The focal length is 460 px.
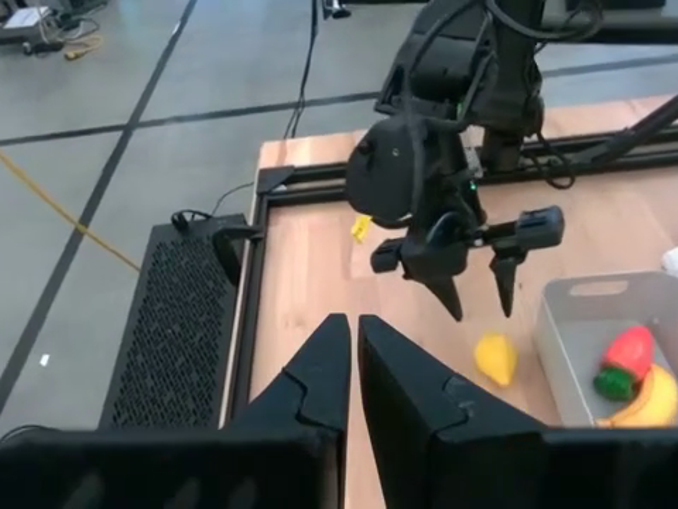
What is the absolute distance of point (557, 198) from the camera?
0.672 metres

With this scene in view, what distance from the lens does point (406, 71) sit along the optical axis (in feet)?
1.242

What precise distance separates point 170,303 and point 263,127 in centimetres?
167.4

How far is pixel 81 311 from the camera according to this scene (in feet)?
5.723

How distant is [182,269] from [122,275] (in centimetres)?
100.6

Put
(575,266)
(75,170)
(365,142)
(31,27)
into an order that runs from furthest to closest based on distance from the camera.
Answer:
(31,27)
(75,170)
(575,266)
(365,142)

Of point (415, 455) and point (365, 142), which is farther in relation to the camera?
point (365, 142)

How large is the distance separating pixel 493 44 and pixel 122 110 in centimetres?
286.8

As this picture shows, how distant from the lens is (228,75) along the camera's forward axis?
2869mm

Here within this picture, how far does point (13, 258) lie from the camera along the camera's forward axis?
199.5 centimetres

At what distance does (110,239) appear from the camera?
1997mm

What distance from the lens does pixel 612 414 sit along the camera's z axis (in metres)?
0.458

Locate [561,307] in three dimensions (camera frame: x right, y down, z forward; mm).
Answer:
(245, 59, 516)

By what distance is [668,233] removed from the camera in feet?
2.002

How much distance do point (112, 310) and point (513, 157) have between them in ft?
5.225

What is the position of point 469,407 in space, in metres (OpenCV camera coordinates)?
(0.018, 0.021, 0.064)

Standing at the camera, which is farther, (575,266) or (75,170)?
(75,170)

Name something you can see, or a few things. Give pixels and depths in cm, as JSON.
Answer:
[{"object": "lemon", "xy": [496, 358], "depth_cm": 48.4}]
